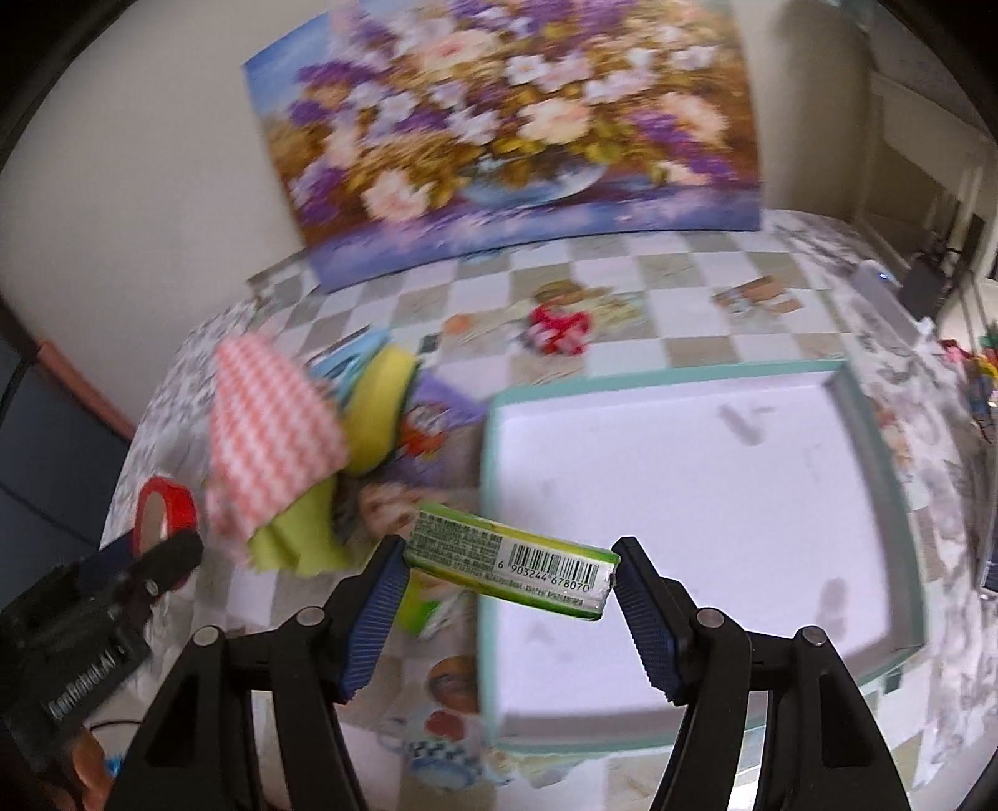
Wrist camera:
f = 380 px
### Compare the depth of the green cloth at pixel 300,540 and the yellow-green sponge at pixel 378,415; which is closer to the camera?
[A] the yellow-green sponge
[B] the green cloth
[B]

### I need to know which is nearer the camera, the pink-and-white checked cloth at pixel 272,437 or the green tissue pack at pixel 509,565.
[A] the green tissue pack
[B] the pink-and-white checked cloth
[A]

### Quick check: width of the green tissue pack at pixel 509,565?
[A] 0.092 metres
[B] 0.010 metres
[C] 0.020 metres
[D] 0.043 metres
[C]

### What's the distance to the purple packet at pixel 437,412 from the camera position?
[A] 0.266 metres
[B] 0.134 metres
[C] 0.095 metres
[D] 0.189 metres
[A]

